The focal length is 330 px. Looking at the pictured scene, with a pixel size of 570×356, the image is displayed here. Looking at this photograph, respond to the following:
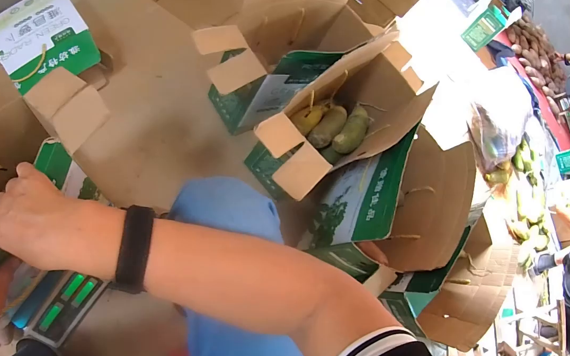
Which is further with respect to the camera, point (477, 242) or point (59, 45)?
point (477, 242)

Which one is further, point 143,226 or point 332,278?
point 332,278

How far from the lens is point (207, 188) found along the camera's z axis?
0.299m

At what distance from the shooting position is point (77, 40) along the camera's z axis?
0.614 meters

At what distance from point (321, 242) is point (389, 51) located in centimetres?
49.5

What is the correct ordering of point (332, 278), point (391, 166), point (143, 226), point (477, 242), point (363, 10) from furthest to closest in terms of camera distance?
point (363, 10) > point (477, 242) > point (391, 166) > point (332, 278) > point (143, 226)

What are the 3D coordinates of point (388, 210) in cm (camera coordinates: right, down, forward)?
(16.8, 4.7, 51.2)

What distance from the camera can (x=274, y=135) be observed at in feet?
1.673

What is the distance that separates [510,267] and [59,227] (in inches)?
33.07

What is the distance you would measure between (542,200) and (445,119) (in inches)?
28.30

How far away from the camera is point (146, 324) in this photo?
620 mm

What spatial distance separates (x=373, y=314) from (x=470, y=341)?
1.597ft

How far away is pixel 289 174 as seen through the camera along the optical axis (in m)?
0.540

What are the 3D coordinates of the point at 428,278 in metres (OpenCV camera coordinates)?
(0.266, 0.171, 0.533)

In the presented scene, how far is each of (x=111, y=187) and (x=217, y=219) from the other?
0.475m

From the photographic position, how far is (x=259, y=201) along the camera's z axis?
30.5cm

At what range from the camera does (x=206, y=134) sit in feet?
2.644

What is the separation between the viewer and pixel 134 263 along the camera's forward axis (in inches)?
8.00

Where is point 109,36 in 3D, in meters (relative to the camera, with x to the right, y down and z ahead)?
(-0.492, -0.444, 0.798)

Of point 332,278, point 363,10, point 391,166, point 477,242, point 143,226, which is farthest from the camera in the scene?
point 363,10

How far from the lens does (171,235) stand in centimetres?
21.7

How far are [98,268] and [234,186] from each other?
0.147 meters
